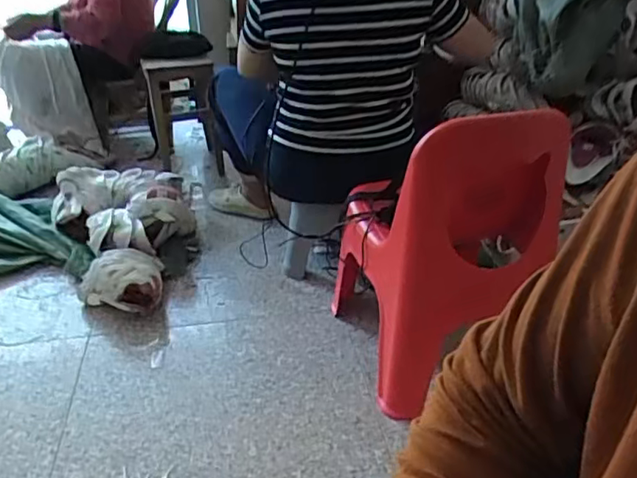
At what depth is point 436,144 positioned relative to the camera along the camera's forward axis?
879 mm

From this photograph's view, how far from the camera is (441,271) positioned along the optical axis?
1.098 m

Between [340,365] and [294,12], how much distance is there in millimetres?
735

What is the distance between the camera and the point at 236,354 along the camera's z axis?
1269mm

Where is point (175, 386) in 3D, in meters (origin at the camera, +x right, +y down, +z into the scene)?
(-0.290, 0.299, 1.190)

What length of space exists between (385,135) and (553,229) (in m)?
0.432

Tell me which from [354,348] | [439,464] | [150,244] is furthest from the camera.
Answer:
[150,244]

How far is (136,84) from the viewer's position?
6.882 feet

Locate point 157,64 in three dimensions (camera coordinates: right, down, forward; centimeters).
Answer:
(-51.9, -56.2, 188.3)

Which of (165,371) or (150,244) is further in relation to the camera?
(150,244)

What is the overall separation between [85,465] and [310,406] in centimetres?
41.9

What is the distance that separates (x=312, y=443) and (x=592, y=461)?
2.754 ft

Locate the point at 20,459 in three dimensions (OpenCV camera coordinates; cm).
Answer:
(-53.0, 39.2, 103.8)

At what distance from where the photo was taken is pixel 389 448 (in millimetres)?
1063

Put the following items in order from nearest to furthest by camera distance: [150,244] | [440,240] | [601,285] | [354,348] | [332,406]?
[601,285] → [440,240] → [332,406] → [354,348] → [150,244]

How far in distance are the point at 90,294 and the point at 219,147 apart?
0.574m

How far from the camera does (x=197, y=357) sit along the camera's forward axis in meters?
1.260

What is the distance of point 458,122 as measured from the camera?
861 mm

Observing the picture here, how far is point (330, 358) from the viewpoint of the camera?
126.1 centimetres

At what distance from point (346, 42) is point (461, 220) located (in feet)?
1.552

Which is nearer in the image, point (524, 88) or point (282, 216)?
point (524, 88)

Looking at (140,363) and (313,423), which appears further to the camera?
(140,363)

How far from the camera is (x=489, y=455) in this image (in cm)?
34.1
